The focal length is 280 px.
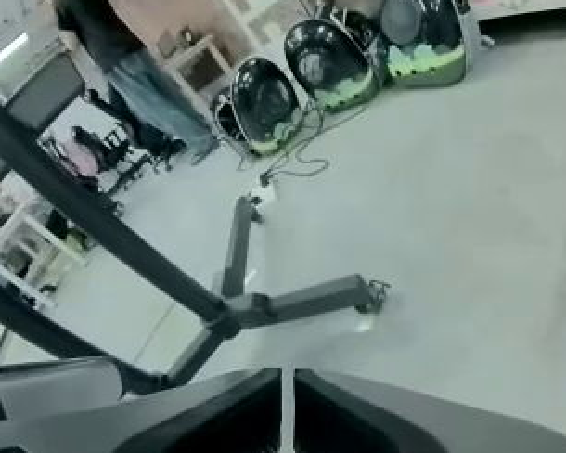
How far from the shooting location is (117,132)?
3.803 meters

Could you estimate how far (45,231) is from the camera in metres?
2.035

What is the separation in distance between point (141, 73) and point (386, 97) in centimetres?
159.0

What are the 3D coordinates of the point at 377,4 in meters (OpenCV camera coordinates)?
(0.413, -0.979, 1.016)

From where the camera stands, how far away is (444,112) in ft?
2.565

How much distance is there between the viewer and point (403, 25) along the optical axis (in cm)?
79.6

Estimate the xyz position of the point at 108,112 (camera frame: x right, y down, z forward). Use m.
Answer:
(-1.772, -1.168, 2.488)

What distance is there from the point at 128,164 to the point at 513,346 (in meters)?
4.876

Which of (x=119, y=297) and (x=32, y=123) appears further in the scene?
(x=119, y=297)

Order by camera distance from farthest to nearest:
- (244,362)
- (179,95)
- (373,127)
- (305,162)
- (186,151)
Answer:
(186,151)
(179,95)
(305,162)
(373,127)
(244,362)

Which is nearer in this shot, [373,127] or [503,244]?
[503,244]

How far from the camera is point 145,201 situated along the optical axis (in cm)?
239.5

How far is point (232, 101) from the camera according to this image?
3.613 ft

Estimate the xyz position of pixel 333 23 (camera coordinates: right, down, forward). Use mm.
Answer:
(190, -781, 935)

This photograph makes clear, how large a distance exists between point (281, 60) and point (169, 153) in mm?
1500

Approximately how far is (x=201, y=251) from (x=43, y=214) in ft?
7.850

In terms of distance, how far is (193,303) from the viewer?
484mm

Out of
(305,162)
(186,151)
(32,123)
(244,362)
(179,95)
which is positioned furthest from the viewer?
(186,151)

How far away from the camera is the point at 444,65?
2.623ft

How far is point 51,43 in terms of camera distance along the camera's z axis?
353.5cm

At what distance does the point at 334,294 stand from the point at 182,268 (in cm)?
79.0

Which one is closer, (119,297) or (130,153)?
(119,297)

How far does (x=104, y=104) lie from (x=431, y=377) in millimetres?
3260
